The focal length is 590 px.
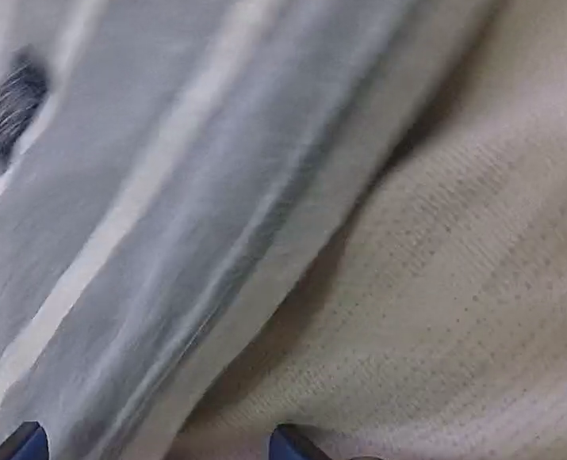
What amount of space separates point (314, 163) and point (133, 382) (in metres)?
0.068

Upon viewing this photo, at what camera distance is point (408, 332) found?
11.3cm

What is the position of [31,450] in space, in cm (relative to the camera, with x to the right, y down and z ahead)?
(-5.3, 4.7, 11.1)

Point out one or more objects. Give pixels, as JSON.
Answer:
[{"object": "shirt", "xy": [173, 104]}]

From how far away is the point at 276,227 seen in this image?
12.6 centimetres

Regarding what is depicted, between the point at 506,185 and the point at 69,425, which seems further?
the point at 69,425

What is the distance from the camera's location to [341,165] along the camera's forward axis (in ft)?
0.403

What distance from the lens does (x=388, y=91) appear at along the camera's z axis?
0.120m

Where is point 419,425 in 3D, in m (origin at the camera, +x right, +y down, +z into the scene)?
(0.028, 0.038, 0.110)

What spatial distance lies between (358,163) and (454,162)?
0.022m

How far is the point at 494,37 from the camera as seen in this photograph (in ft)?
0.372

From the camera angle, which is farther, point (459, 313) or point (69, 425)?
point (69, 425)

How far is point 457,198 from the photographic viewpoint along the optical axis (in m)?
0.109

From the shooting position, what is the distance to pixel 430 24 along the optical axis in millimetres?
115

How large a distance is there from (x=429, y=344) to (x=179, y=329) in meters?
0.057

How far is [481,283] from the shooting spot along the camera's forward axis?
106 millimetres

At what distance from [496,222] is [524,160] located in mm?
13
